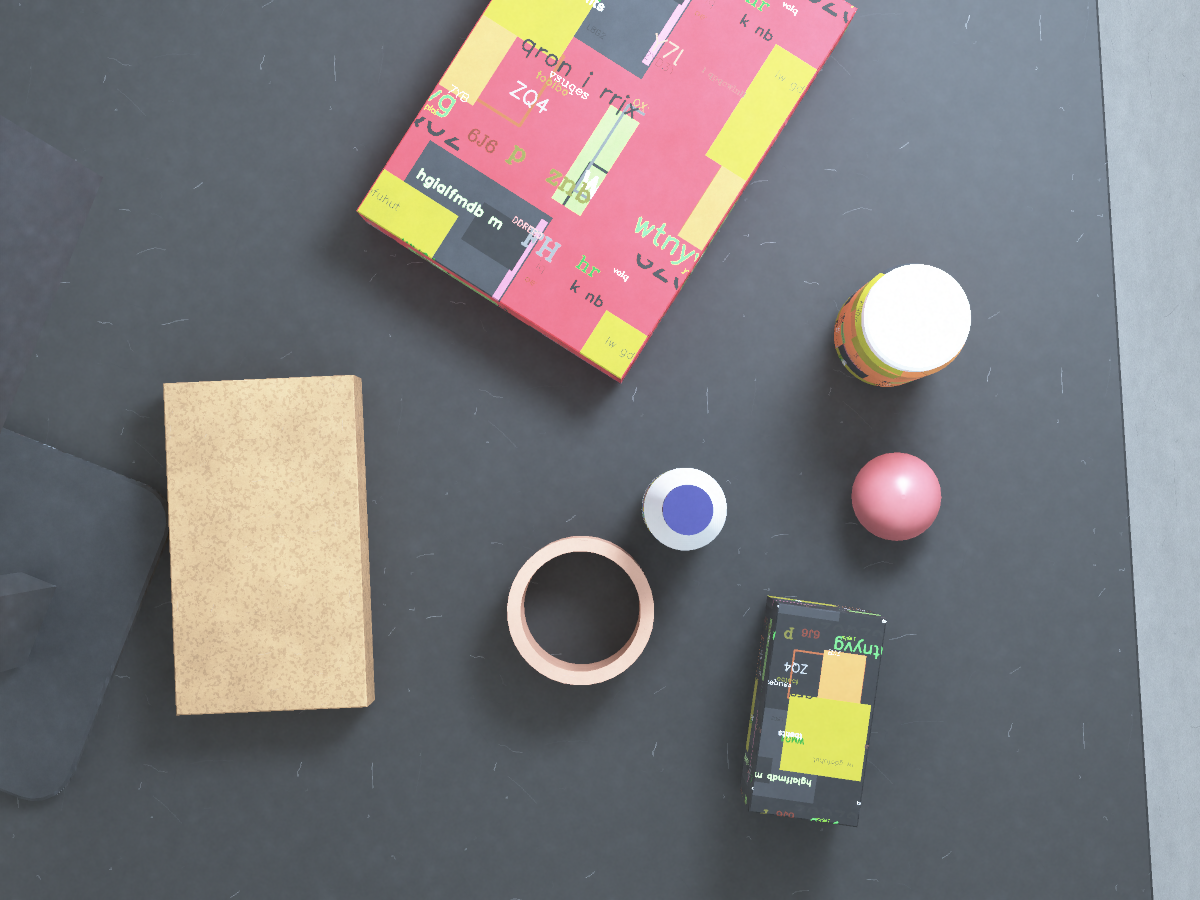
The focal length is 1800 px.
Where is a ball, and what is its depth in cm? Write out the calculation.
Pixel: (896, 496)
Edge pixels: (865, 465), (927, 527)
Span in the image = sqrt((927 - 865)**2 + (527 - 465)**2) = 88 px
Actual span ~ 5.5 cm
Depth = focal length * actual span / span in the image = 1800 * 5.5 / 88 = 112.5 cm
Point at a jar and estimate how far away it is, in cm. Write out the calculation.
Pixel: (902, 325)
Edge pixels: (868, 282), (937, 371)
Span in the image = sqrt((937 - 868)**2 + (371 - 282)**2) = 113 px
Actual span ~ 6.6 cm
Depth = focal length * actual span / span in the image = 1800 * 6.6 / 113 = 105.1 cm
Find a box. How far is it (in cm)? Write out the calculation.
Pixel: (268, 545)
Edge pixels: (261, 379), (275, 710)
Span in the image = sqrt((275 - 261)**2 + (710 - 379)**2) = 331 px
Actual span ~ 21.1 cm
Depth = focal length * actual span / span in the image = 1800 * 21.1 / 331 = 114.7 cm
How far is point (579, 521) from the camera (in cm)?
118.8
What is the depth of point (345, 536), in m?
1.15
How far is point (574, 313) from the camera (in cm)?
113.7
